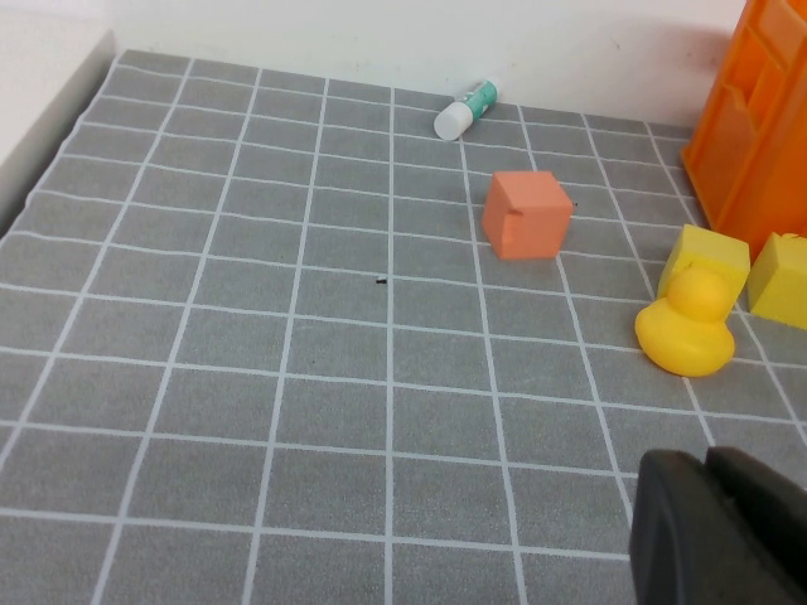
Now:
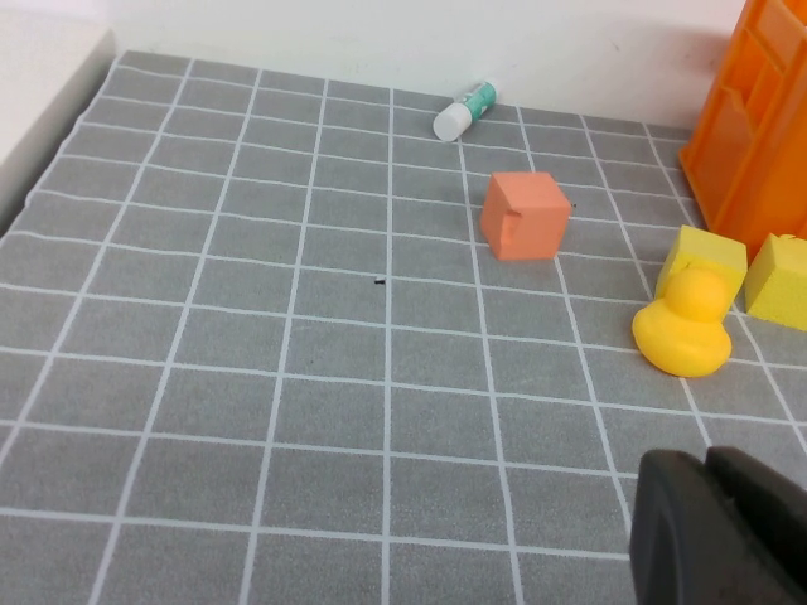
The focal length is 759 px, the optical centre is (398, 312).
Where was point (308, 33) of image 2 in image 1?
[308, 32]
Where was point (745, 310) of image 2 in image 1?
[748, 309]
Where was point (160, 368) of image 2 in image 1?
[162, 368]
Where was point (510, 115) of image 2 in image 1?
[511, 114]
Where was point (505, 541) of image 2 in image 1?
[508, 541]
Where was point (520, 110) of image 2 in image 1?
[521, 109]
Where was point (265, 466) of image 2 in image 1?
[267, 467]
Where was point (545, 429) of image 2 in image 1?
[548, 428]
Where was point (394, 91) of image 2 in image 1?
[394, 90]
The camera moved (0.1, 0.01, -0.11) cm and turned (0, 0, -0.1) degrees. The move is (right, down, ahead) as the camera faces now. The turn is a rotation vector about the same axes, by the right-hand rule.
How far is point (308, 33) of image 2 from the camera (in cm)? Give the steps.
Same point in image 1: (308, 32)
Lens distortion: small
With the camera's turn undone = (308, 32) rotated by (0, 0, 0.1) degrees = (308, 32)
Parallax in y = 32 - 33 = -1 px, too small to triangulate
Estimated depth ~ 57.0 cm
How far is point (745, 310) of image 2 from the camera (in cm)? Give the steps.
Same point in image 1: (748, 309)
Lens distortion: small
With the camera's turn undone = (748, 309) rotated by (0, 0, 0.1) degrees = (748, 310)
Parallax in x = 748 - 745 = 3 px, too small to triangulate
Estimated depth ~ 43.9 cm
